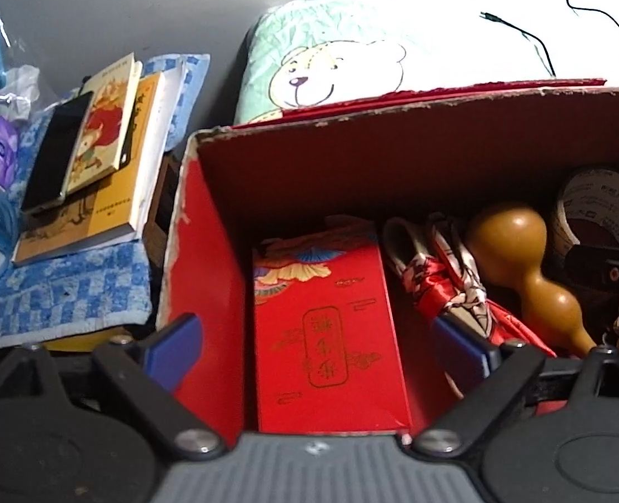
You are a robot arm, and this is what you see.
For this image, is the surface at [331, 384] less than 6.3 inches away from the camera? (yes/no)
No.

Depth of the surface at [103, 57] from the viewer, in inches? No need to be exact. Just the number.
23

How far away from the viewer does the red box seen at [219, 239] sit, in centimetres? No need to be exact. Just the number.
24

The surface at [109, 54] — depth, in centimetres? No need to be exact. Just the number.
59

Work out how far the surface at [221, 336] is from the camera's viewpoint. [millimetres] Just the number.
220

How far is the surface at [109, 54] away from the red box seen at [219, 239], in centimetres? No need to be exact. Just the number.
56

